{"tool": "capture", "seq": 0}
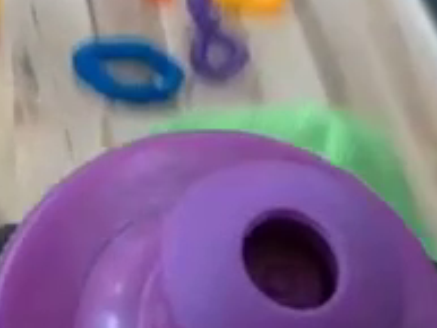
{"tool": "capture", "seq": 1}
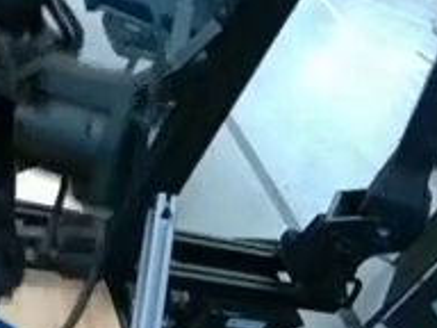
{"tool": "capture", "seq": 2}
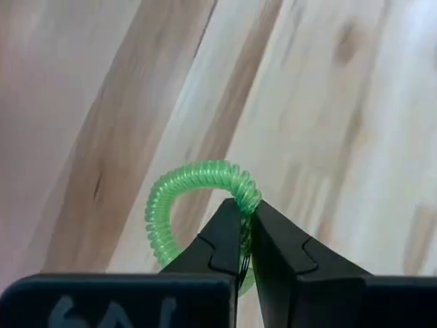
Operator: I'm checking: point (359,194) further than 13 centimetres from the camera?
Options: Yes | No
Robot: Yes
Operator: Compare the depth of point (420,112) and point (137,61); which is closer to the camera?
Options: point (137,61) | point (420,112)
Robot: point (137,61)
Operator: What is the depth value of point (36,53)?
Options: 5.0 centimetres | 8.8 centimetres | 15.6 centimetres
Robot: 15.6 centimetres
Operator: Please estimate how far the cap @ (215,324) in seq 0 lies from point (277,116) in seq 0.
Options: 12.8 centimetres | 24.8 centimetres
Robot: 24.8 centimetres
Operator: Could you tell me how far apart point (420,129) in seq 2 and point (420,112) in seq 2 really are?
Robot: 1.5 centimetres
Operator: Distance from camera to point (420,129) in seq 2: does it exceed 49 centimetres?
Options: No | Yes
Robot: No
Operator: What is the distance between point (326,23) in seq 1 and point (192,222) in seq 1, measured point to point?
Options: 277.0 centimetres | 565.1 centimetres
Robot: 277.0 centimetres
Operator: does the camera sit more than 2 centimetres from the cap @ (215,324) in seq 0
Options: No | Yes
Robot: Yes
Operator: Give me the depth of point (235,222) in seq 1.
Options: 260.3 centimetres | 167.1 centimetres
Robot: 260.3 centimetres
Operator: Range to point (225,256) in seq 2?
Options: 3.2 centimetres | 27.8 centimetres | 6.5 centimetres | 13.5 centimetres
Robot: 6.5 centimetres
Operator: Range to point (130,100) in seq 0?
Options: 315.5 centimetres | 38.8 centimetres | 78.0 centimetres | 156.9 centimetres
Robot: 38.8 centimetres
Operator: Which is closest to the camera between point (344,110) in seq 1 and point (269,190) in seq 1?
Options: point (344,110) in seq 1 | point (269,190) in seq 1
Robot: point (269,190) in seq 1
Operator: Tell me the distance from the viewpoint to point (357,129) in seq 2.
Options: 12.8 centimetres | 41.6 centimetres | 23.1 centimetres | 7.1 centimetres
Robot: 23.1 centimetres
